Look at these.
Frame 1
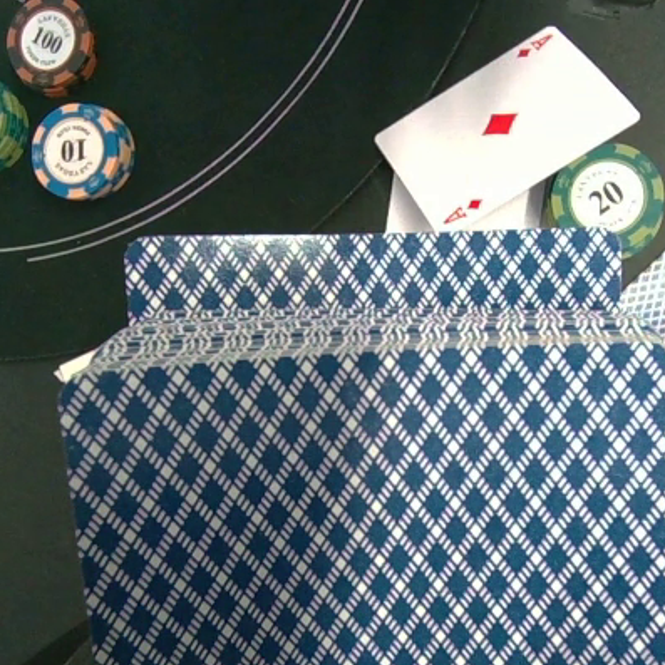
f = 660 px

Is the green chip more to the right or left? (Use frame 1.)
right
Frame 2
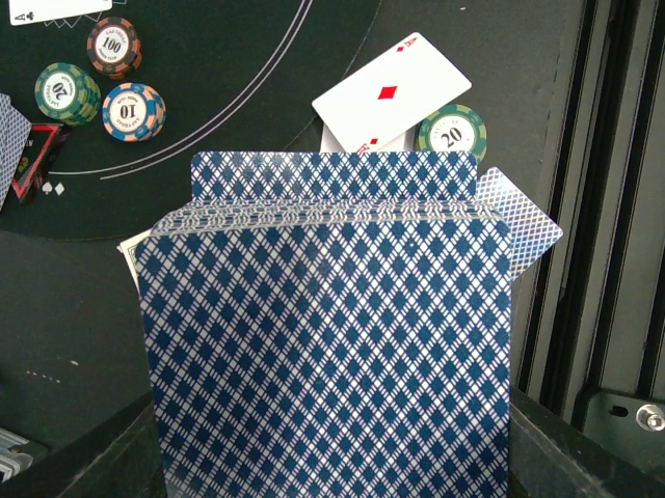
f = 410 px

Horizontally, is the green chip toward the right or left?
right
